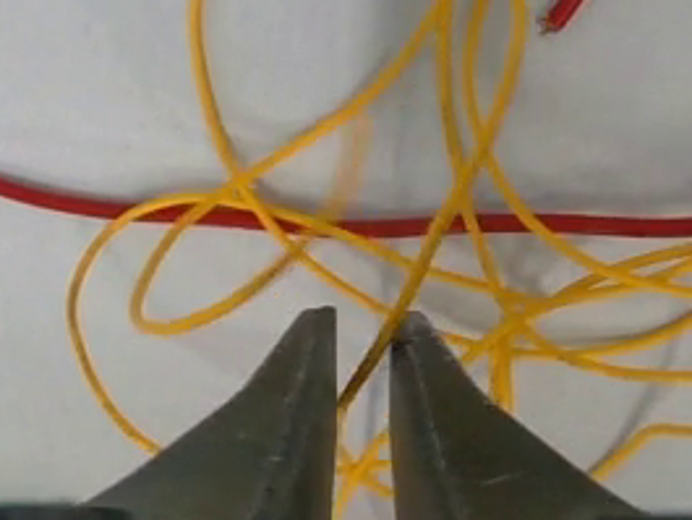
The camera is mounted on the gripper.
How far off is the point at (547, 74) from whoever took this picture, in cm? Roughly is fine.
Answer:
The point at (547, 74) sits about 16cm away.
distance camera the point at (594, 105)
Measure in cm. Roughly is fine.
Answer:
It's about 16cm away.
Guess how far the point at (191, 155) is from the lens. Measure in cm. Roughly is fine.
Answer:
Approximately 19cm.
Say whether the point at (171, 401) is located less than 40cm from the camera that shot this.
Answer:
yes
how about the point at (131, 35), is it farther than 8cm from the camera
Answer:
yes
